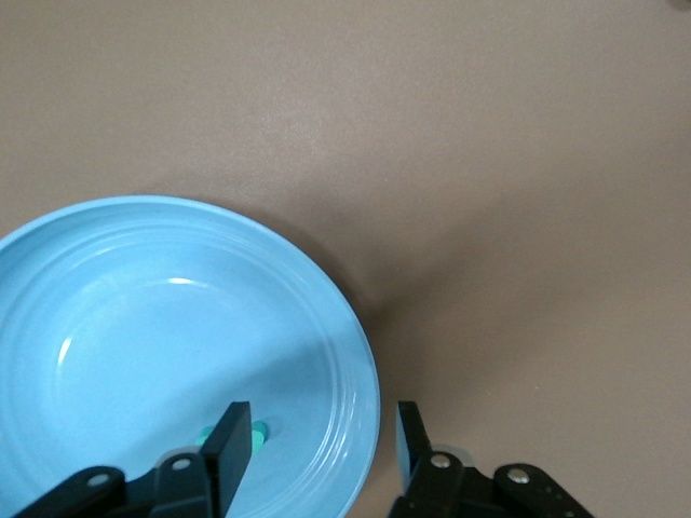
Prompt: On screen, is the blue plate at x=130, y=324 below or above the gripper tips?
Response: above

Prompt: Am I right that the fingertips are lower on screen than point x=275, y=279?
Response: yes

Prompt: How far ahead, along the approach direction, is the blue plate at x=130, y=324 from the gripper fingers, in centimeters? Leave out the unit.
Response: 3.6

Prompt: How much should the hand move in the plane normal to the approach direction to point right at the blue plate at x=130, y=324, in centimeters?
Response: 9.4 left / 3.0 up

